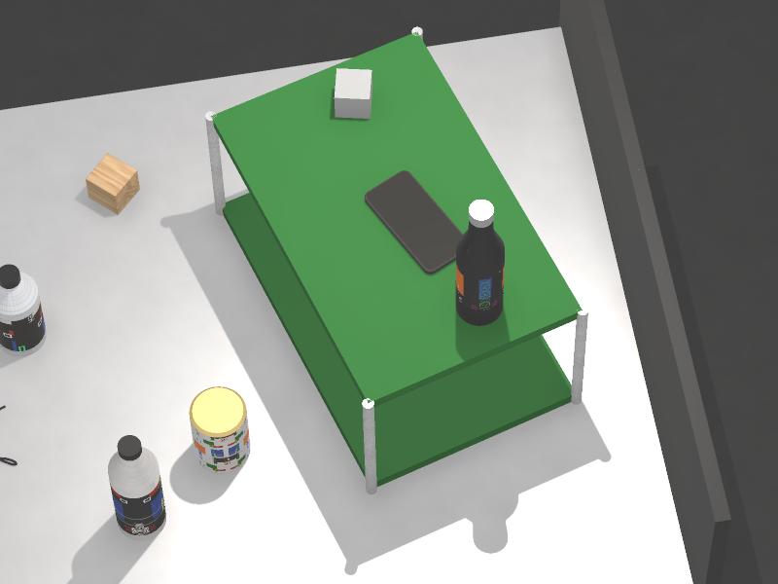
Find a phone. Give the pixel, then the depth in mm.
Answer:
(415, 221), 4332 mm

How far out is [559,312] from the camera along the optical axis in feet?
14.01

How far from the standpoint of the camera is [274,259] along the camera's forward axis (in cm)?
457.3

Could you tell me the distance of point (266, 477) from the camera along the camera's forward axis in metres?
4.43

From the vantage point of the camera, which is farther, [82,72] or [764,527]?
[82,72]

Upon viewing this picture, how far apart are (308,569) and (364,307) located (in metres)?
0.36

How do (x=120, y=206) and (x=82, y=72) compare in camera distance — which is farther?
(x=82, y=72)

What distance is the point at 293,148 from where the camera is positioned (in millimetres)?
4399

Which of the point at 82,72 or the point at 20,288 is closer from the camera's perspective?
the point at 20,288

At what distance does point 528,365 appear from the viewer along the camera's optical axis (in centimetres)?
448.6

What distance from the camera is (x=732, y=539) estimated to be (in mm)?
5250

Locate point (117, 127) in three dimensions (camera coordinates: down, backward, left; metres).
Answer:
(-0.229, -4.704, 0.378)

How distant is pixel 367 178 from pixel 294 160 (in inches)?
3.90

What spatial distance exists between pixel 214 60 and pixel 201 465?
1421mm

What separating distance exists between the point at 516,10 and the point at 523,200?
117.5cm

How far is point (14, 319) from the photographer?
443.6 centimetres

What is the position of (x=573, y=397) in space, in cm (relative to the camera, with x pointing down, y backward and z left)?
(13.9, -446.2, -24.3)

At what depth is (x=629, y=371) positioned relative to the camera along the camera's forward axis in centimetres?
449.9
